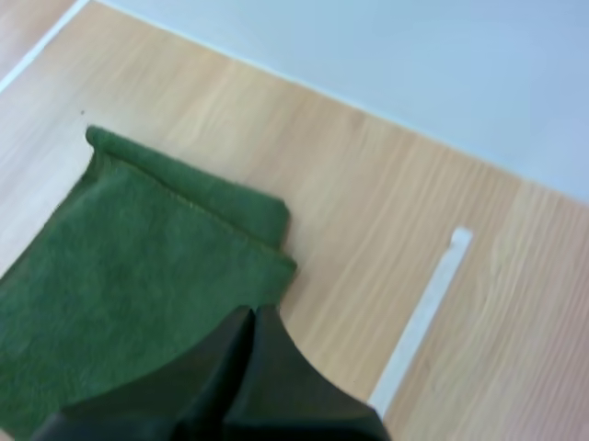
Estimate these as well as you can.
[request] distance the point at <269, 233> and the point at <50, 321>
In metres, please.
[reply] about 0.164 metres
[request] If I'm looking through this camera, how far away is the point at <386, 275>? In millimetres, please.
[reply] about 253 millimetres
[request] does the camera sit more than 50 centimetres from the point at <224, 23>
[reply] no
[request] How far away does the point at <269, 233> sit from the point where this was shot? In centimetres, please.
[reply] about 26.0 centimetres
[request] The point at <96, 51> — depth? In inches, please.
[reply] about 14.2 inches
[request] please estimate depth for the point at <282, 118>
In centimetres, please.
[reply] about 30.9 centimetres
